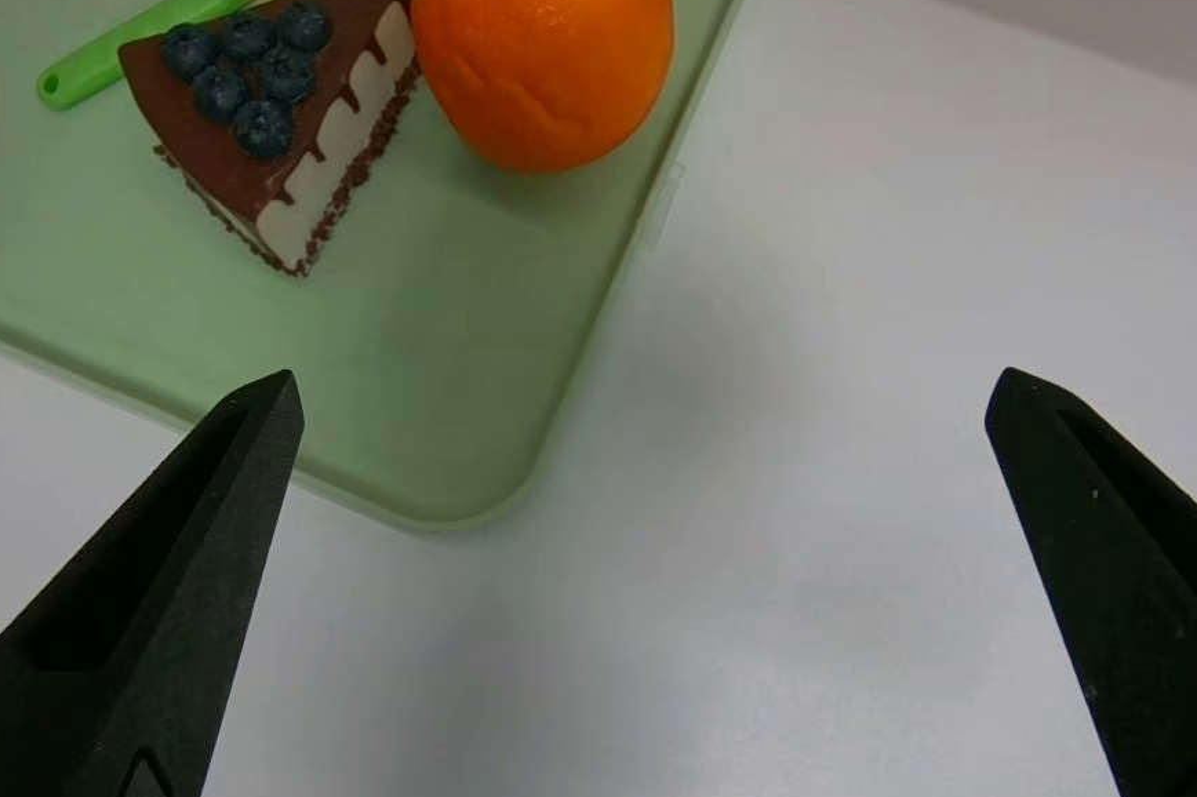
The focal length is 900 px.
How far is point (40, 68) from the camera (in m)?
0.303
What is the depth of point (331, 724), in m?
0.273
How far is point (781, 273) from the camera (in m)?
0.285
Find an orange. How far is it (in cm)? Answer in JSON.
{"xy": [541, 8], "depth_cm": 22.1}
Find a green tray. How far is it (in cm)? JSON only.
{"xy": [57, 250], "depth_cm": 29.4}
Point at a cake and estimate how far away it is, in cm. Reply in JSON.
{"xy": [272, 88], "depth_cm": 24.6}
